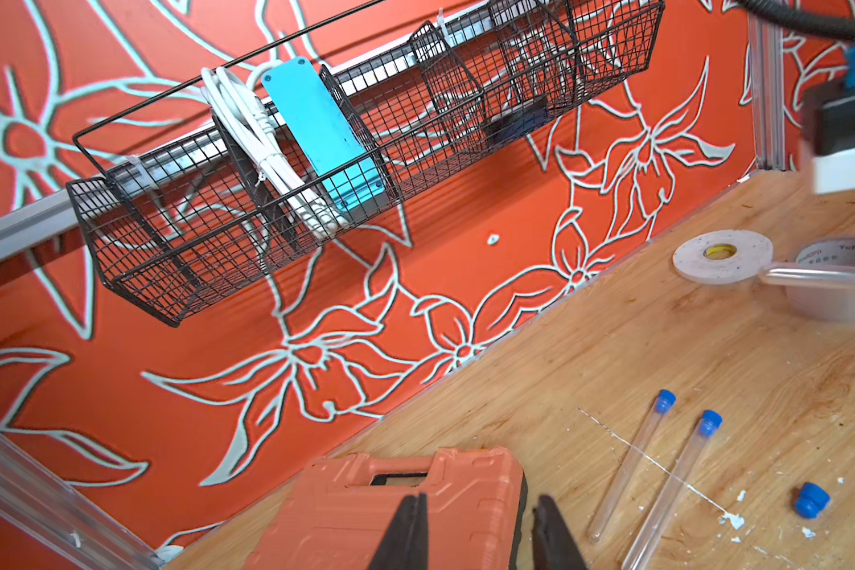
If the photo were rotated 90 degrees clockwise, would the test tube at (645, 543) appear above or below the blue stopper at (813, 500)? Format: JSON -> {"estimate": "above"}
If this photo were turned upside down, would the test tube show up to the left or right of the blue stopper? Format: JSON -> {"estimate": "right"}
